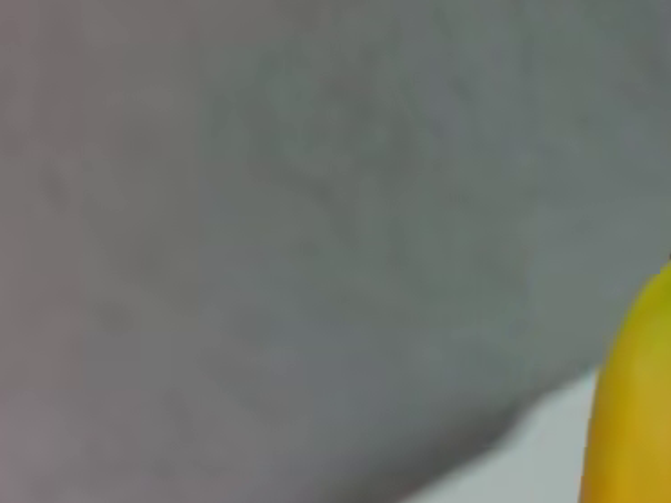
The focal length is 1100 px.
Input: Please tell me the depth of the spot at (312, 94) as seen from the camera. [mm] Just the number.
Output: 578
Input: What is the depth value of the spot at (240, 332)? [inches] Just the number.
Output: 22.8
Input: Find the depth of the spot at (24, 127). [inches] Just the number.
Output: 19.9
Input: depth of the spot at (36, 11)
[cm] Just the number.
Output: 49.9
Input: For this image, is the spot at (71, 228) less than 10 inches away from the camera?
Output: no
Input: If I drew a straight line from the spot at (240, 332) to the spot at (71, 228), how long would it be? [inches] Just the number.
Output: 4.2
